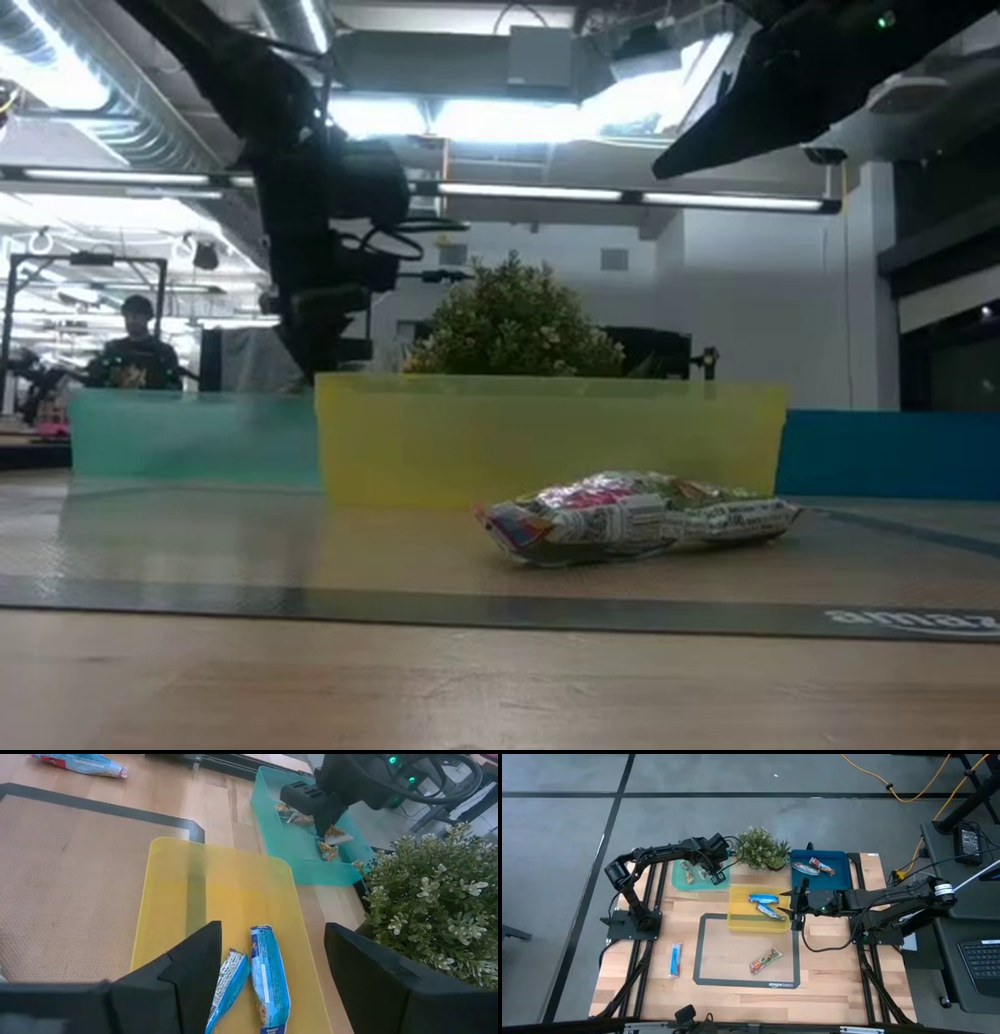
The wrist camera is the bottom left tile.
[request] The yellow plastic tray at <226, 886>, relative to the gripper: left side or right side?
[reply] Left, as far as I can tell.
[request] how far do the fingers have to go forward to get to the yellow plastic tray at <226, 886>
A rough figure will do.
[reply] Around 266 mm forward.
